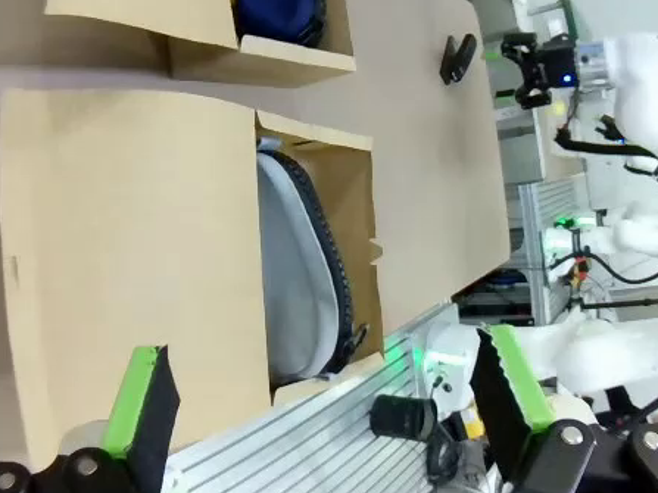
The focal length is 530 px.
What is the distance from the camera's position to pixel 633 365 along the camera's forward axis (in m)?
0.840

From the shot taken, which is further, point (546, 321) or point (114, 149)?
point (546, 321)

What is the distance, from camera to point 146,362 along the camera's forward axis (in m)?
0.122

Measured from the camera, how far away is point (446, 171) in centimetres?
92.1

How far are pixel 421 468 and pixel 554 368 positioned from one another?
14.60 inches

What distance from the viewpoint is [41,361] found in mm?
278

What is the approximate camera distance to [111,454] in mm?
94

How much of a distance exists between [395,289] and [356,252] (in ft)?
0.625

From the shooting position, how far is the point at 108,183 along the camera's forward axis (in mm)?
321

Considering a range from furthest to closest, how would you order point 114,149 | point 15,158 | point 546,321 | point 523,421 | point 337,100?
1. point 546,321
2. point 337,100
3. point 114,149
4. point 15,158
5. point 523,421

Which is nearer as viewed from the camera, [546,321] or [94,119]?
[94,119]

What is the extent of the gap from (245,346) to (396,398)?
62.2 centimetres

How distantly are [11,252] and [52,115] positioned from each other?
91mm

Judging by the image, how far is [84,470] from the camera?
0.088 meters

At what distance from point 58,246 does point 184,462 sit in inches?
16.54

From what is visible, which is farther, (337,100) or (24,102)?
(337,100)

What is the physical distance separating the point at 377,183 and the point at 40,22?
0.488 metres

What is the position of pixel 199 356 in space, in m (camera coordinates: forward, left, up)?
(0.364, 0.090, -0.079)

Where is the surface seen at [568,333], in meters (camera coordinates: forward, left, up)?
(0.953, -0.463, -0.171)

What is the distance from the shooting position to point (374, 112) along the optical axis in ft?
2.412

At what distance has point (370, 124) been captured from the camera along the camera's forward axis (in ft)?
2.373

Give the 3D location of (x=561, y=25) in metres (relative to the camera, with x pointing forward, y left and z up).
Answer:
(2.139, -1.079, 0.988)

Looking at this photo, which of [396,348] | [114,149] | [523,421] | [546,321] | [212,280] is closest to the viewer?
[523,421]
